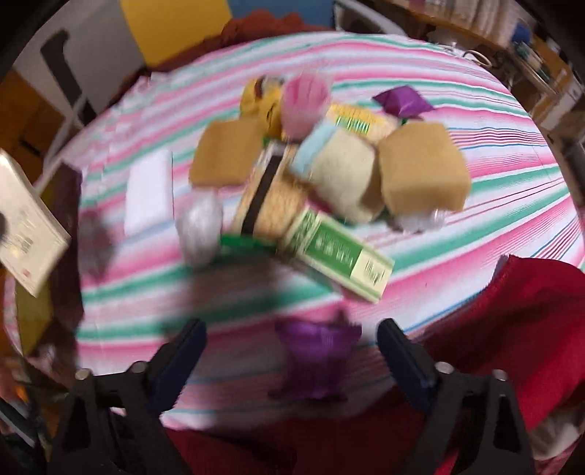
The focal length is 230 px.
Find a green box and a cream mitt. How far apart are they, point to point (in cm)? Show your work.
Green box: pixel (340, 255), depth ≈ 13.3 cm
Cream mitt: pixel (343, 171), depth ≈ 14.0 cm
Gap across the image ≈ 5.6 cm
Depth gap = 14.0 − 13.3 = 0.7 cm
Straight-line distance = √(gap across the image² + depth gap²) = √(5.6² + 0.7²) = 5.6 cm
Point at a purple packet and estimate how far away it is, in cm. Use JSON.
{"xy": [314, 350], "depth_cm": 13.8}
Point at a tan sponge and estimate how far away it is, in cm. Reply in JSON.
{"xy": [420, 171], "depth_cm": 10.9}
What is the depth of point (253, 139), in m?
0.174
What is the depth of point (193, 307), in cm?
17.6
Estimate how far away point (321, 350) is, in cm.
13.8
